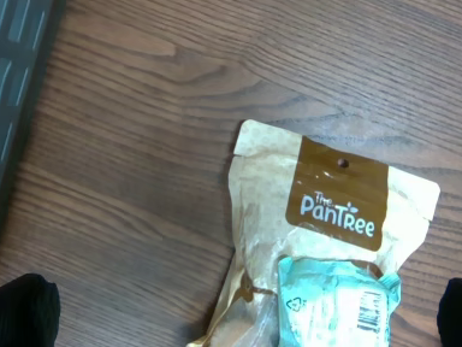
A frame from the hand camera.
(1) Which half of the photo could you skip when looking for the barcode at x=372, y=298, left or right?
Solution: left
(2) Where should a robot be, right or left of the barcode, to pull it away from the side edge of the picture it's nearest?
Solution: left
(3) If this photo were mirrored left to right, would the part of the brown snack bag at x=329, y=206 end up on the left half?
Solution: yes
